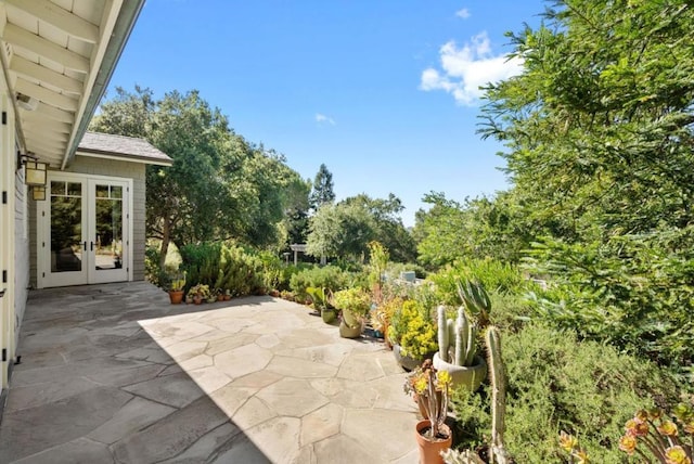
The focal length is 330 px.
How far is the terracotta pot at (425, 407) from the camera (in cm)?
245.7
